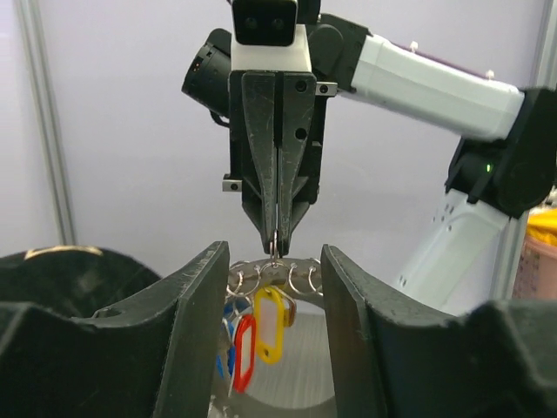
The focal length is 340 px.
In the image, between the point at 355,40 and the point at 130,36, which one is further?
the point at 130,36

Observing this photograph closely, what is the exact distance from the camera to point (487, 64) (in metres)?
0.61

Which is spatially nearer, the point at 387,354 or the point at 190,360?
the point at 387,354

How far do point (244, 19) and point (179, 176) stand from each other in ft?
1.98

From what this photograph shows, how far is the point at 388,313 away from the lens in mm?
72

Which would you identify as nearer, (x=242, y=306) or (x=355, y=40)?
(x=242, y=306)

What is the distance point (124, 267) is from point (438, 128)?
25.04 inches

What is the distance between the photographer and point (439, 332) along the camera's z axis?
44 millimetres

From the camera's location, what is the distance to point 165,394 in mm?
71

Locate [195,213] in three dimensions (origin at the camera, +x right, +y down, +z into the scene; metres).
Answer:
(-0.196, 0.008, 0.805)

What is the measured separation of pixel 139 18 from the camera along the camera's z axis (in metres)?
0.70

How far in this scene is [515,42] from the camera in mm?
591

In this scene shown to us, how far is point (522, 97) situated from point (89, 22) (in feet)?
2.67

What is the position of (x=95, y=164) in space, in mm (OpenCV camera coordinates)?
(-442, -112, 818)

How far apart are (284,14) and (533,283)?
74.9 cm

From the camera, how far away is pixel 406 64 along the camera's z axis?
32.0cm

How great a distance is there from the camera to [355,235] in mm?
746
